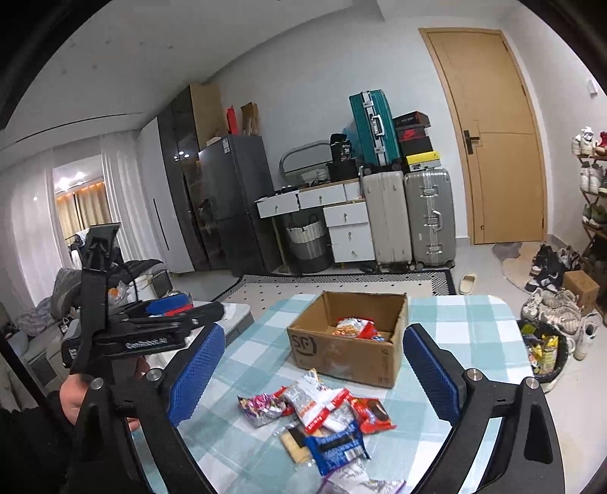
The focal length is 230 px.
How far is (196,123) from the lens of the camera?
2.359m

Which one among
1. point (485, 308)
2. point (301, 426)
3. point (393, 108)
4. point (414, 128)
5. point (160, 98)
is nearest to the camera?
point (301, 426)

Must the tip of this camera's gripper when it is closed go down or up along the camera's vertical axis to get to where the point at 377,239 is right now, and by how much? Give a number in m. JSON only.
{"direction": "up", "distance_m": 0.237}

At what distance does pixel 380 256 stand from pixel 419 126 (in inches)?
48.50

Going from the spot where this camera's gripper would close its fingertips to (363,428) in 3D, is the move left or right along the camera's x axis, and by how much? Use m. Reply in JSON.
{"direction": "right", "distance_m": 0.074}

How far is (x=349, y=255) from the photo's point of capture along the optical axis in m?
2.197

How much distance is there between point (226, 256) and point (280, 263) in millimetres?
756

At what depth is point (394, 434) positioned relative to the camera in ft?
0.950

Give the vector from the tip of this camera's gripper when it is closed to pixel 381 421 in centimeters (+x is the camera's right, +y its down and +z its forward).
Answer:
(10.6, 21.4, 16.5)

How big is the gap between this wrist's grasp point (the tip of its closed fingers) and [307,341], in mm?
336

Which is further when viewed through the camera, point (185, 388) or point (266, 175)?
point (266, 175)

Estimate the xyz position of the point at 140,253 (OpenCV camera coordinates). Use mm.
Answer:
(-2950, -150, 3162)

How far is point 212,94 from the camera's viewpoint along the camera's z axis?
244.1cm

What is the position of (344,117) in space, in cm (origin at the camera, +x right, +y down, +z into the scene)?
(32.6, -154.4, 212.6)

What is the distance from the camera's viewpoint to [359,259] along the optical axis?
215.8 cm

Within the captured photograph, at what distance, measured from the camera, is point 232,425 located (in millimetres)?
367

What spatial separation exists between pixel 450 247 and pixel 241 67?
10.990 ft

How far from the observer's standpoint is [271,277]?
2.583 metres

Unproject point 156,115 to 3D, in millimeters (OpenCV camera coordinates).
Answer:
(-2639, -2460, 2655)

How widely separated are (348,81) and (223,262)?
9.103 ft

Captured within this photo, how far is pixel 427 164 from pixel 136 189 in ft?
13.912

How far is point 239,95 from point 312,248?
2.336 meters

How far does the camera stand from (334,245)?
2.222m

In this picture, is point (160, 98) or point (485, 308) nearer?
point (485, 308)

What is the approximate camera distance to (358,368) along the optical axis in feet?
1.317

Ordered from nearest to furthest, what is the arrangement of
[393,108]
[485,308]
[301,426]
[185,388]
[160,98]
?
[185,388]
[301,426]
[485,308]
[393,108]
[160,98]

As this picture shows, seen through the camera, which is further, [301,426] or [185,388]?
[301,426]
